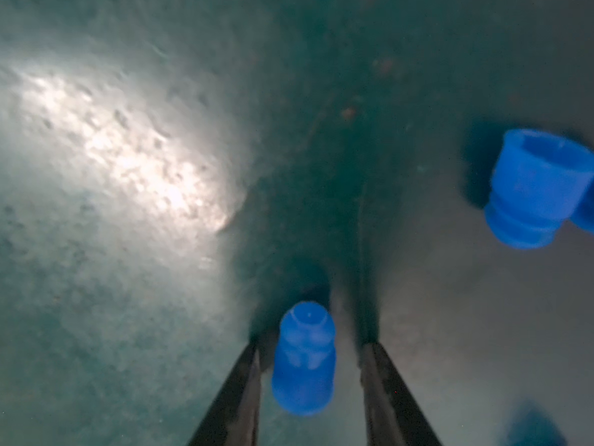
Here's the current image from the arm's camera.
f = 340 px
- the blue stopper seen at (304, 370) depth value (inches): 3.1
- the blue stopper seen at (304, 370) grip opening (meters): 0.015
